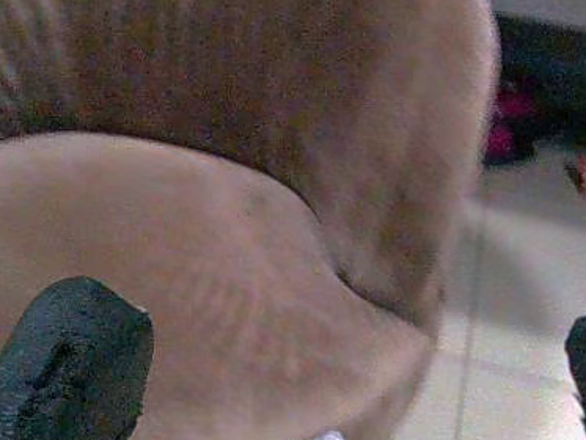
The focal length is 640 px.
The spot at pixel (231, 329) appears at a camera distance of 63.3cm.
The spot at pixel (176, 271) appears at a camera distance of 68.3cm.
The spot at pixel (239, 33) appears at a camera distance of 85.0cm.
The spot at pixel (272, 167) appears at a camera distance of 89.4cm.
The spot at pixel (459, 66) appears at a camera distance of 63.8cm.
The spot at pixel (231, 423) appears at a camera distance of 57.0cm.
